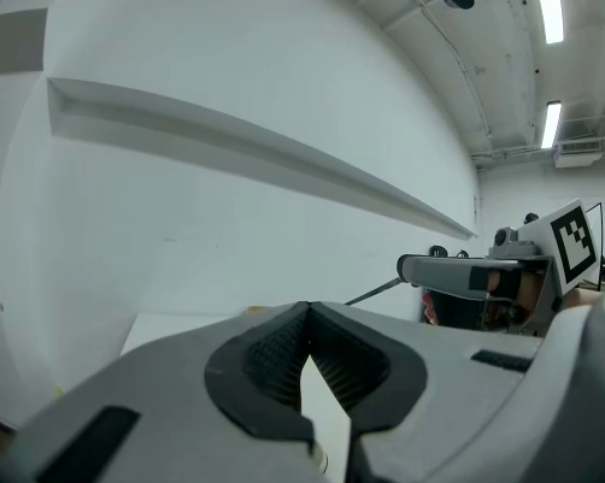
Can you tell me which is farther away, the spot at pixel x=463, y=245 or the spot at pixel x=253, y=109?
spot at pixel x=463, y=245
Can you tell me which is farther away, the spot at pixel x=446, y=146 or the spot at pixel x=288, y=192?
spot at pixel x=446, y=146
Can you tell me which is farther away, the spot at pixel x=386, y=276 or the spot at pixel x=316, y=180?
spot at pixel x=386, y=276
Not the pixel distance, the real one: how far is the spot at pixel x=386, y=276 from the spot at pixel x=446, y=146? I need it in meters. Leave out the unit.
1.78
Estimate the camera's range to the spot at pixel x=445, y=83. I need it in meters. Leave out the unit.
1.34
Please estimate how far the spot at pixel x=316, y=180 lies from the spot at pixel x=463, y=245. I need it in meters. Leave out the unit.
3.34
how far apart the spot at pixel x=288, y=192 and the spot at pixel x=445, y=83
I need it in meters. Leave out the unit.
2.49
